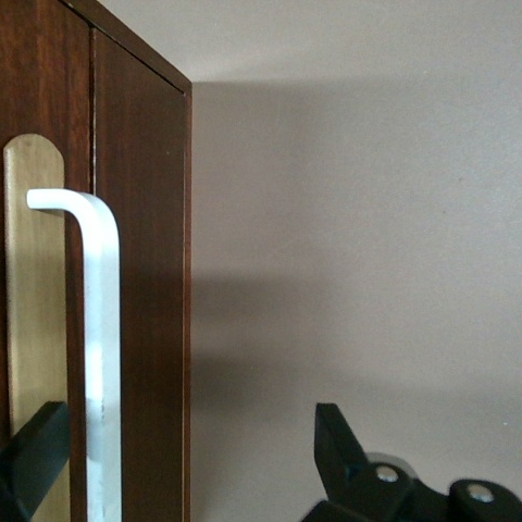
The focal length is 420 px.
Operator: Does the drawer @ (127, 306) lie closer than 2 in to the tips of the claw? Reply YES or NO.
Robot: NO.
